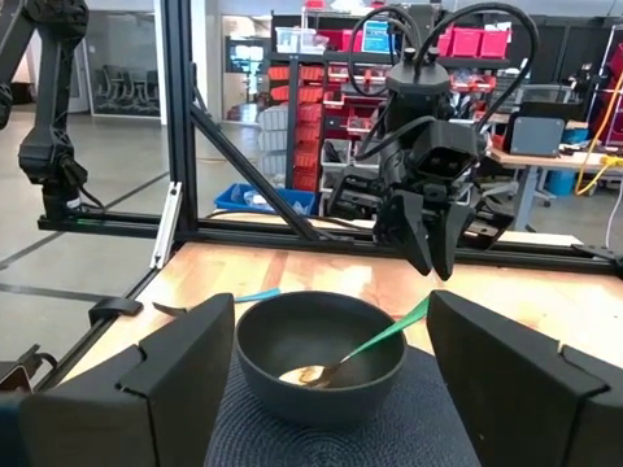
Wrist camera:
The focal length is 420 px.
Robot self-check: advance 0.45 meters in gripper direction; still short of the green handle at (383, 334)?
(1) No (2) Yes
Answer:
(1)
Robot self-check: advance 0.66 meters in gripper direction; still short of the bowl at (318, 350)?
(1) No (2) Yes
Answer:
(1)
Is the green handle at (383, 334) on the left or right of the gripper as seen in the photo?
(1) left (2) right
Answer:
(2)
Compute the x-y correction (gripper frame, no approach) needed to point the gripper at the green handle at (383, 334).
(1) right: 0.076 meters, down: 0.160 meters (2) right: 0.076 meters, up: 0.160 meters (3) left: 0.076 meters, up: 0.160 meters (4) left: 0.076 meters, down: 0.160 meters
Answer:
(1)
